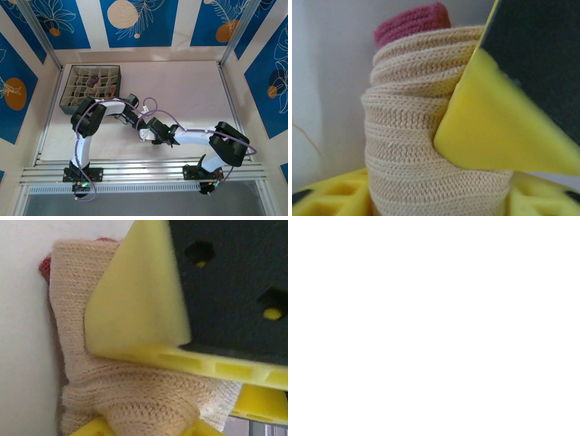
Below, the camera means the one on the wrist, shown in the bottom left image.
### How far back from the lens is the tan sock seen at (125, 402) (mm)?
The tan sock seen at (125, 402) sits about 79 mm away.

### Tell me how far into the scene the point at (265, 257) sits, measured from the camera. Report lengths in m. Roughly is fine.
It's about 0.06 m away.

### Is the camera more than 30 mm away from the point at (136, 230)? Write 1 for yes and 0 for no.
1

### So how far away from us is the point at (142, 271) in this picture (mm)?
The depth is 68 mm.

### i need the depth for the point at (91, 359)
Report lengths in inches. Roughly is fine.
That's 3 in.

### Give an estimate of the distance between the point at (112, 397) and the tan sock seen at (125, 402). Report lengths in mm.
Close to 4 mm.

